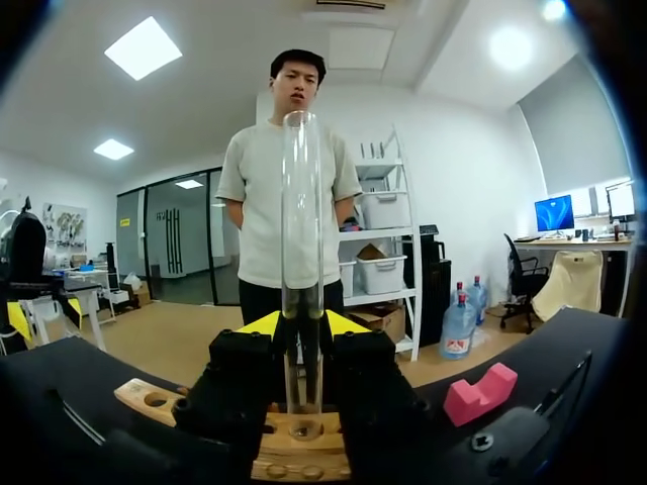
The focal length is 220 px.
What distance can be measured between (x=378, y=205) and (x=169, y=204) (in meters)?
3.64

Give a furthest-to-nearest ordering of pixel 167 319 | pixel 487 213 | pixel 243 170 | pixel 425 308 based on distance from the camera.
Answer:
pixel 167 319 → pixel 487 213 → pixel 425 308 → pixel 243 170

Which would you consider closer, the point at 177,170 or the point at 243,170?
the point at 243,170

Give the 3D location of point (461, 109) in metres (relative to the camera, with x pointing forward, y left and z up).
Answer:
(1.702, -1.780, 1.479)

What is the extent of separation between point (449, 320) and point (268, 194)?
1440mm

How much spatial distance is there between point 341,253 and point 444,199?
115.1 cm

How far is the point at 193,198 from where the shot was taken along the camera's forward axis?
10.698 feet

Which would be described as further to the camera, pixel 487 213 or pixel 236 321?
pixel 236 321

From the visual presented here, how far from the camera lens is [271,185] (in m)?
0.65

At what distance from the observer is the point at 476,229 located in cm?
169.6

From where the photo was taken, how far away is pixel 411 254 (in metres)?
1.57

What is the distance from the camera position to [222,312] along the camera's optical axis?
9.182 feet

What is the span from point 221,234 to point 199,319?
1.39 metres

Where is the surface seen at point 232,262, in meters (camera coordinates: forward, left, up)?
(3.226, 1.234, -0.427)

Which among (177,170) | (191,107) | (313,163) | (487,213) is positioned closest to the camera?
(313,163)

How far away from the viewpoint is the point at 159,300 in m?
3.18

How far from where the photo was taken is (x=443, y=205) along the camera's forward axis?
5.724 ft

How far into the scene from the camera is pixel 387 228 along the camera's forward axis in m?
1.28

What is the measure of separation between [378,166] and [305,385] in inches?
57.28

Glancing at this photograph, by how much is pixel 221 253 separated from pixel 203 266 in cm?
43.2

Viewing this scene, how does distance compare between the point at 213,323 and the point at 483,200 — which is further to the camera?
the point at 213,323

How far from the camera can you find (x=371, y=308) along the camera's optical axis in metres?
1.42

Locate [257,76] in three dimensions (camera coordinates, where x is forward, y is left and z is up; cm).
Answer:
(169.5, 53.8, 163.3)
